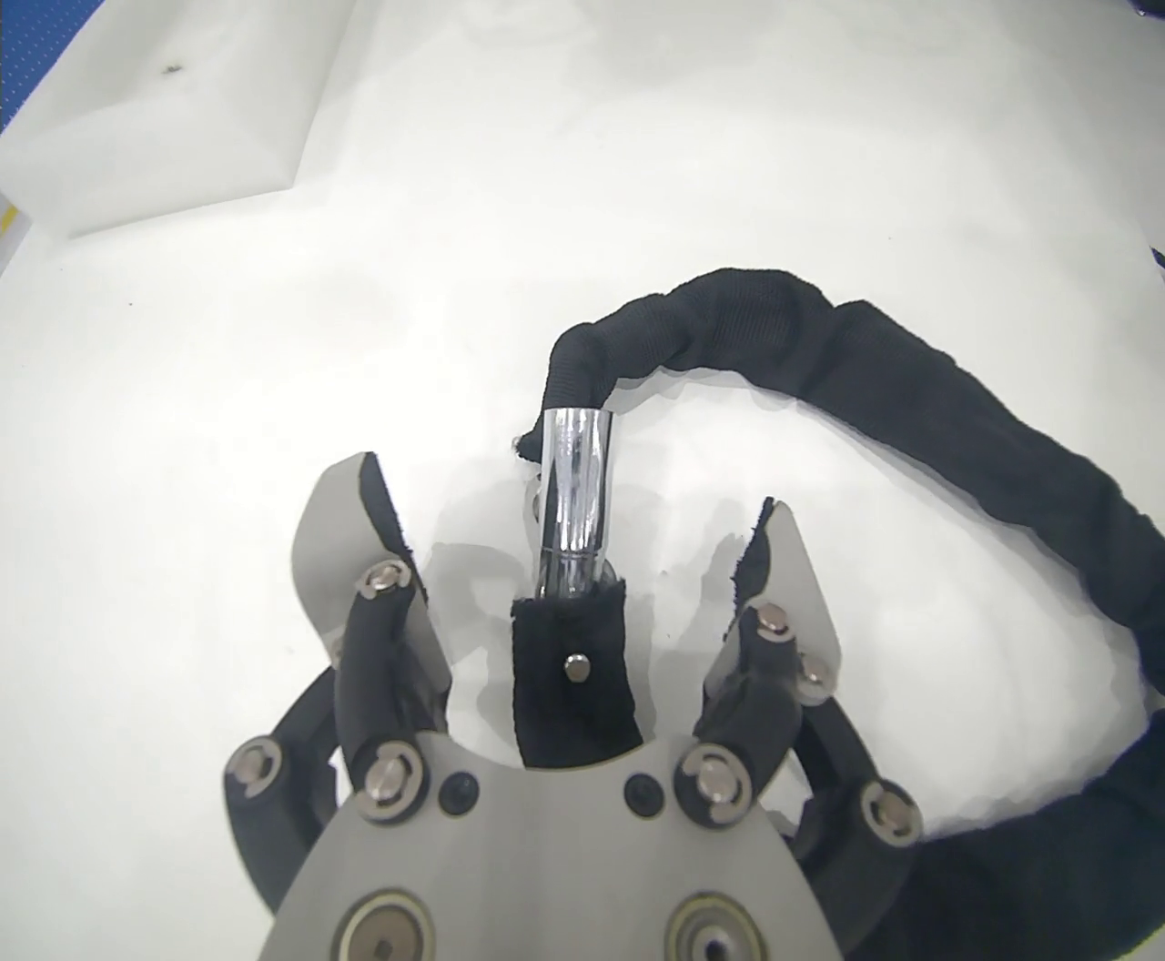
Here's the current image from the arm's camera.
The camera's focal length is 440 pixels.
the shiny metal cylinder seen at [576, 435] max extent - 4.6 centimetres
the shiny metal cylinder seen at [576, 435] physical width - 1.7 centimetres
